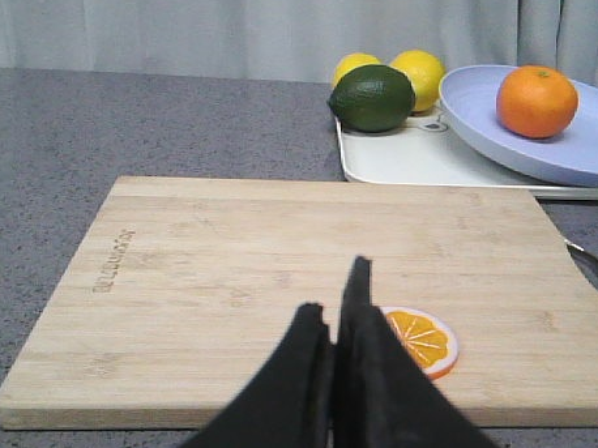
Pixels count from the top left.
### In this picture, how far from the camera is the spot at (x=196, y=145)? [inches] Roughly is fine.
24

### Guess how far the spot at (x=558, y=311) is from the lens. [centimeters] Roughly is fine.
37

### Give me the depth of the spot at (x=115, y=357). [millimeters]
331

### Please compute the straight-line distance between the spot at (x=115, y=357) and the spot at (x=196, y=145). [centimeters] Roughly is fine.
31

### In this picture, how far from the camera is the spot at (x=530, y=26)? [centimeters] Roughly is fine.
77

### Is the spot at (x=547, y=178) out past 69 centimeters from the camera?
no

